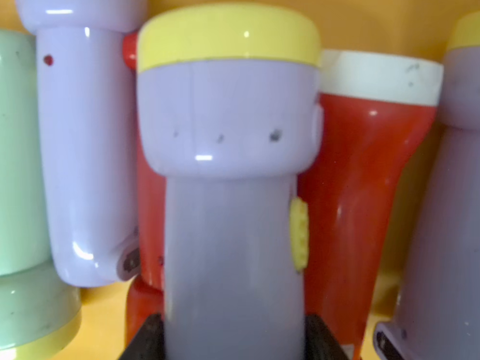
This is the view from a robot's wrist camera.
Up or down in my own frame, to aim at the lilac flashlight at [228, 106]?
Should be up.
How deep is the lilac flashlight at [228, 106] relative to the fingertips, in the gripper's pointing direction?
Something like 0.2 in.
